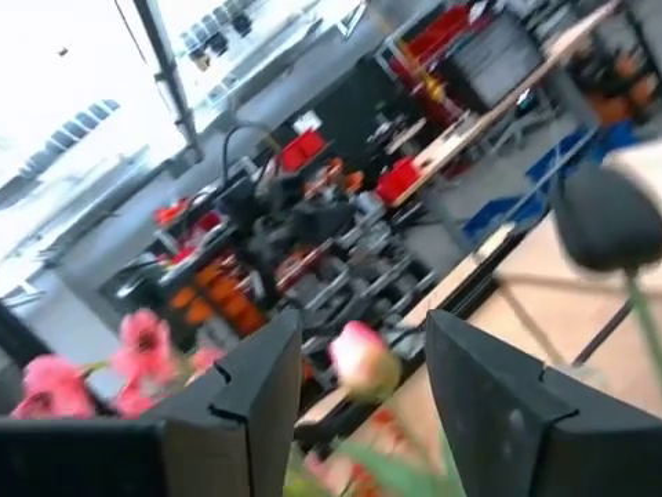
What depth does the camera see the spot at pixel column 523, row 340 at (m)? 0.59 m.
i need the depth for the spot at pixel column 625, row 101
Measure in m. 2.86 m.
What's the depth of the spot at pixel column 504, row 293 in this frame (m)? 0.72 m.
